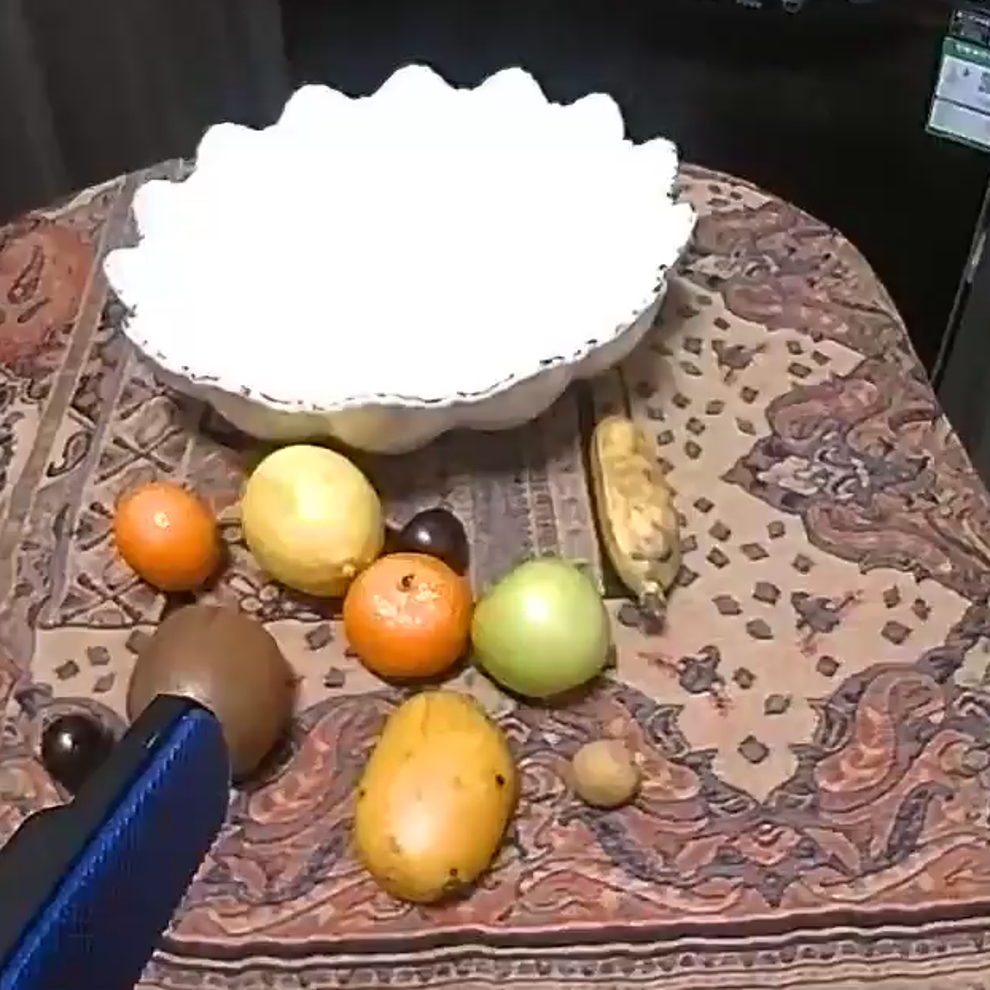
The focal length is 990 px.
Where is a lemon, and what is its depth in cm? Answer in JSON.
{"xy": [314, 521], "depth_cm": 34.9}
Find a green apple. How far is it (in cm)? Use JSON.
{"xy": [545, 629], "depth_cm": 32.8}
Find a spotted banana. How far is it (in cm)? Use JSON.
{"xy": [637, 510], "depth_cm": 38.4}
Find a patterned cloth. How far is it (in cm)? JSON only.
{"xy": [764, 915], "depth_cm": 28.8}
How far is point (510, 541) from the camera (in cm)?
40.2
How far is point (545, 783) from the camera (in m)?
0.323
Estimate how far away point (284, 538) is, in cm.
34.8
